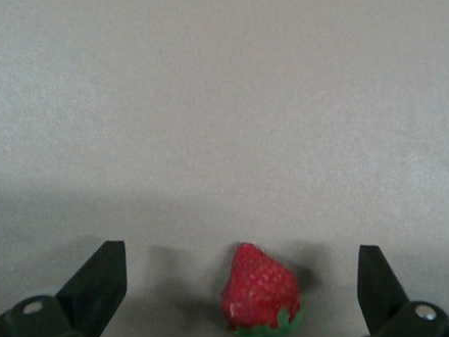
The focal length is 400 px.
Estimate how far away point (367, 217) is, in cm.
17.3
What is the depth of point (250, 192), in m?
0.171
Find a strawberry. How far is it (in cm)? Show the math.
Pixel: (260, 296)
Edges: (221, 293), (299, 293)
Size in pixels = 299 - 221 = 78 px
True size ≈ 3.0 cm
Depth = focal length · true size / size in pixels = 400 · 3.0 / 78 = 15.4 cm
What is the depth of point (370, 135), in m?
0.180
